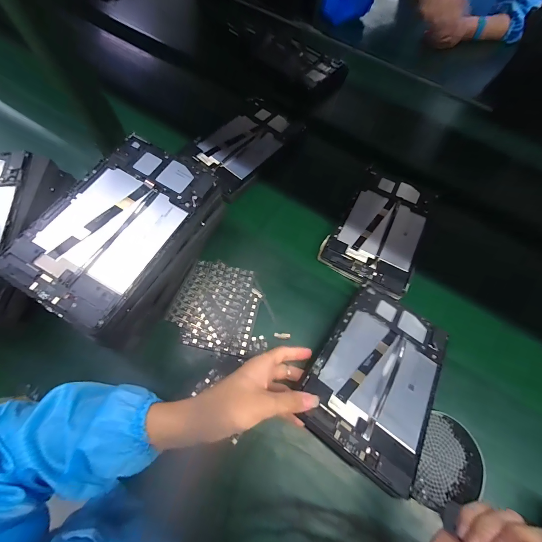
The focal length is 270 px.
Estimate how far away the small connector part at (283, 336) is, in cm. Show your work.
Endpoints: (273, 335), (290, 336)
Real size ≈ 2.8 cm
Apparent size = √((290 − 273)² + (336 − 335)²) = 17 px
Depth = focal length × real size / apparent size = 270 × 2.8 / 17 = 44.5 cm
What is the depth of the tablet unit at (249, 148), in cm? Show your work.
Endpoints: (225, 196), (302, 121)
Real size ≈ 22.7 cm
Apparent size = √((302 − 225)² + (196 − 121)²) = 107 px
Depth = focal length × real size / apparent size = 270 × 22.7 / 107 = 57.3 cm
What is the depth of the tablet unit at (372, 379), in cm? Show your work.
Endpoints: (429, 322), (341, 459)
Real size ≈ 21.8 cm
Apparent size = √((429 − 341)² + (459 − 322)²) = 163 px
Depth = focal length × real size / apparent size = 270 × 21.8 / 163 = 36.1 cm
